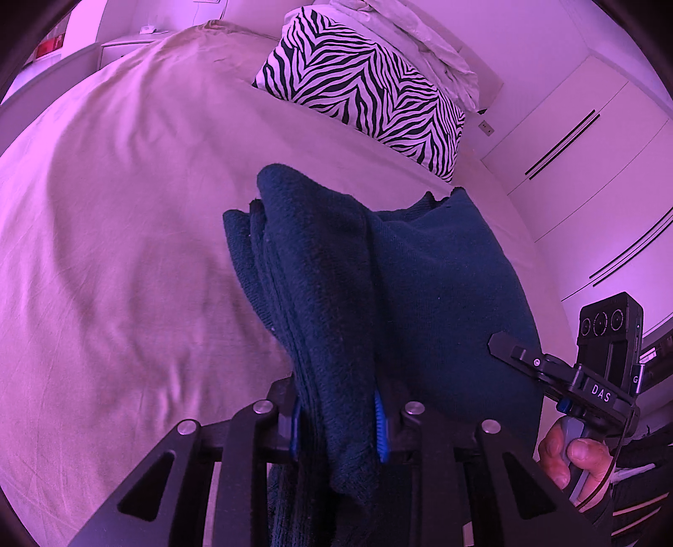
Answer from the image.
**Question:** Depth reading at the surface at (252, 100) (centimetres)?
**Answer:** 33.2

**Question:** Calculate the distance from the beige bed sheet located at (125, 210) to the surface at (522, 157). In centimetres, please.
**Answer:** 234.0

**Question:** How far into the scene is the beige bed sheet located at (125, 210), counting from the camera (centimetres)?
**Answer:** 15.3

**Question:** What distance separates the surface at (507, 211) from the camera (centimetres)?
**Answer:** 85.5

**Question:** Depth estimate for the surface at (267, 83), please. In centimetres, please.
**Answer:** 38.6

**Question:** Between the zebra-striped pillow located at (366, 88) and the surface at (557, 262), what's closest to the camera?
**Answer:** zebra-striped pillow located at (366, 88)

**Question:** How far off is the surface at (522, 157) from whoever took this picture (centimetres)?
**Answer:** 146.2

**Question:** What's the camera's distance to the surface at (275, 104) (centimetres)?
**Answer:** 36.0

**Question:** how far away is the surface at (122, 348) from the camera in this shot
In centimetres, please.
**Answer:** 11.6

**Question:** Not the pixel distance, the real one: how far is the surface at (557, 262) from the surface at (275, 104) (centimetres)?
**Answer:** 185.9

